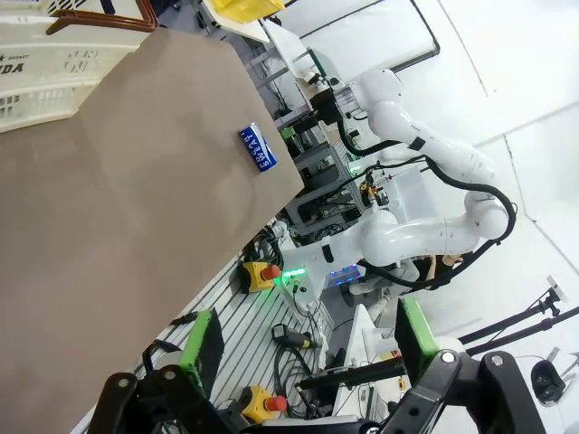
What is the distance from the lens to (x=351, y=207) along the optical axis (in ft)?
9.33

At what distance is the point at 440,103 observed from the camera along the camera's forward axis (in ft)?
12.53

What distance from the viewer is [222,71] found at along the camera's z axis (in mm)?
909

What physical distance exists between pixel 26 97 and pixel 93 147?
16.6 cm

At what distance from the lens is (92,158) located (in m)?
0.43

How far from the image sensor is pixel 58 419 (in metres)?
0.25

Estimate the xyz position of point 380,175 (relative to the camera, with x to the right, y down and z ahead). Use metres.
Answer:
(0.867, -0.448, 3.064)

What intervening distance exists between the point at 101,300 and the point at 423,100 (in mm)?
4378

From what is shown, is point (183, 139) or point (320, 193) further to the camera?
point (320, 193)

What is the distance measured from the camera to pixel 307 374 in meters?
0.97

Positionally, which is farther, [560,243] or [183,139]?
[560,243]

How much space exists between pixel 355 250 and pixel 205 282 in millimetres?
535

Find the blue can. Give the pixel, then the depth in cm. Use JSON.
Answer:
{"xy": [257, 146], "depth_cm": 87.0}

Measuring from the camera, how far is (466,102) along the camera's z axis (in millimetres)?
3700

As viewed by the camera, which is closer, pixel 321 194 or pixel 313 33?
pixel 321 194

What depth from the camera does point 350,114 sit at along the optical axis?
84.5 centimetres

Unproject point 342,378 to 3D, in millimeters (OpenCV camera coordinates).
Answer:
(116, 349, 671)

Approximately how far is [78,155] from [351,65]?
4180 millimetres
